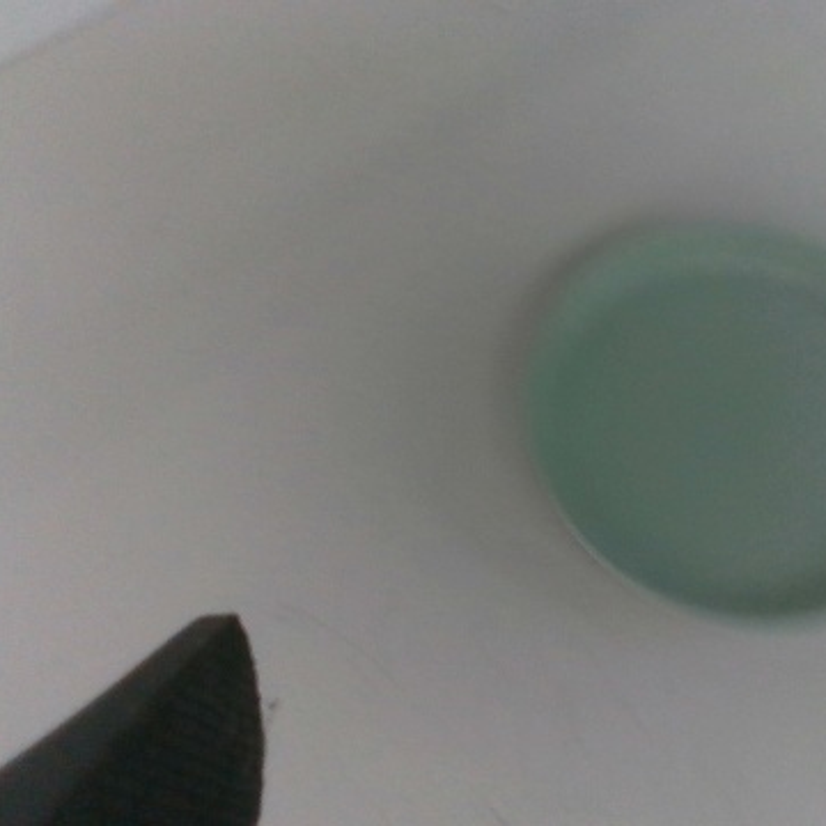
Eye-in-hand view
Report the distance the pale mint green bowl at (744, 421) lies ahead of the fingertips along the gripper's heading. 32.9 centimetres
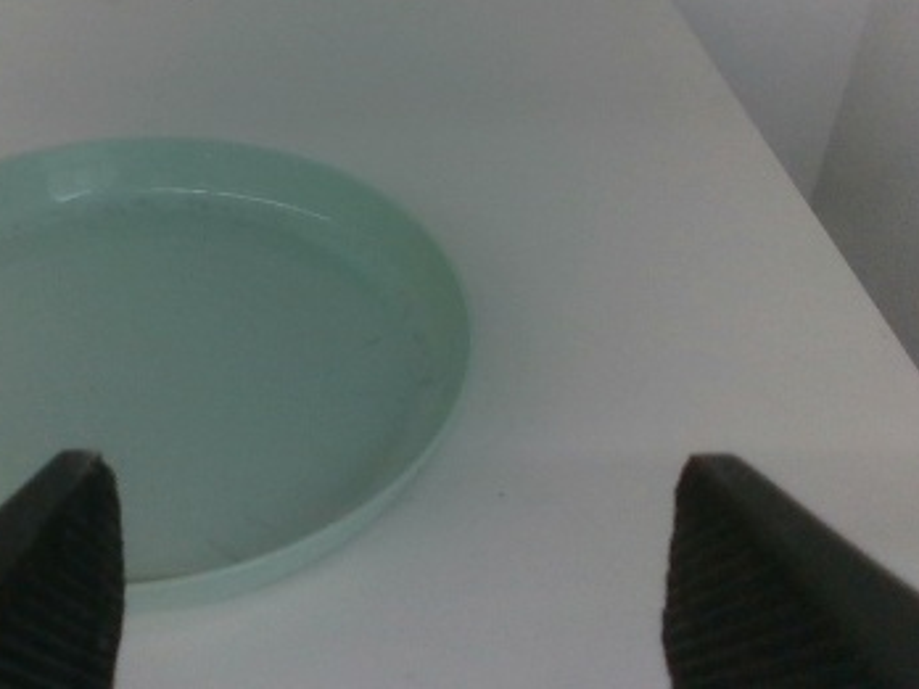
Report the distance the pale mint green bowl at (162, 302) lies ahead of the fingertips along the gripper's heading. 22.9 centimetres
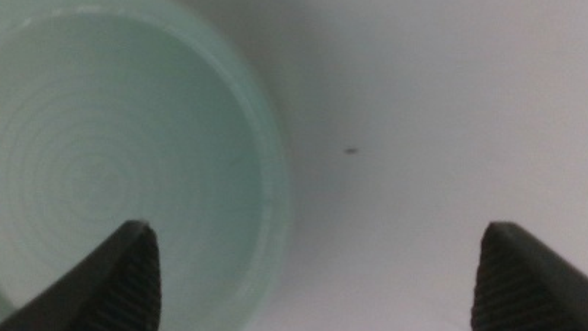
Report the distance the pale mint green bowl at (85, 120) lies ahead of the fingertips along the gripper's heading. 17.2 centimetres
